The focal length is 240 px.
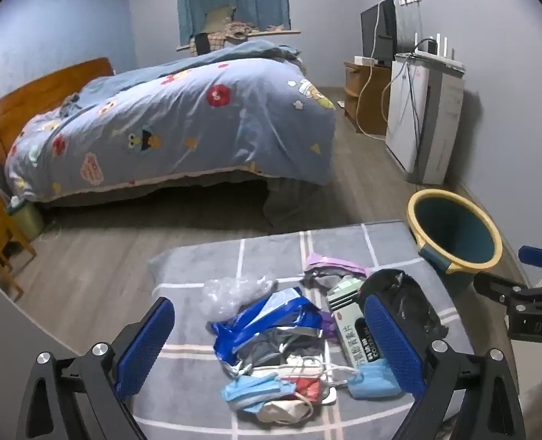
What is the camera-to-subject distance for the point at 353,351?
0.829 feet

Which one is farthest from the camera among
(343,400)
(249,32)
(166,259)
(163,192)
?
(249,32)

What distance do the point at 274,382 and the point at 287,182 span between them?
25.52 inches

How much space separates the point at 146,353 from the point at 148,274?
73.4cm

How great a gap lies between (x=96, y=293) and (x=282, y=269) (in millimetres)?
695

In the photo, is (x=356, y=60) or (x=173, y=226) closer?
(x=173, y=226)

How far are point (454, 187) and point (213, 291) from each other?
1.195 meters

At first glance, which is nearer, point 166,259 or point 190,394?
point 190,394

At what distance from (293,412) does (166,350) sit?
21.0cm

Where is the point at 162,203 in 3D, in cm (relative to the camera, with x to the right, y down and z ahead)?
(-49.4, -7.8, 100.4)

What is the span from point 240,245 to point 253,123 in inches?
15.12

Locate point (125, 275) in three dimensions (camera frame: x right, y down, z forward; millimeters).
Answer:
(-508, 189, 697)

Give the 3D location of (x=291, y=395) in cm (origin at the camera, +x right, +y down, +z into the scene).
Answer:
(2.3, 19.4, 21.0)

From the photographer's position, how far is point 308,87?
2.043ft

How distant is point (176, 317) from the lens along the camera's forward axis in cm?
34.2

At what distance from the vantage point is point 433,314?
259 millimetres

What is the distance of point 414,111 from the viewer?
817 mm

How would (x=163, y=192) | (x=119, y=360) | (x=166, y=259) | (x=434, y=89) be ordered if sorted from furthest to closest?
(x=163, y=192)
(x=434, y=89)
(x=166, y=259)
(x=119, y=360)

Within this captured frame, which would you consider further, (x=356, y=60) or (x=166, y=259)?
(x=356, y=60)

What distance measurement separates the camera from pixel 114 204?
1059mm

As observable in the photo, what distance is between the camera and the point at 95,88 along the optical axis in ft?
3.993

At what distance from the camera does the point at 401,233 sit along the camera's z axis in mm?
437

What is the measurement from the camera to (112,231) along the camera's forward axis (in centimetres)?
89.1
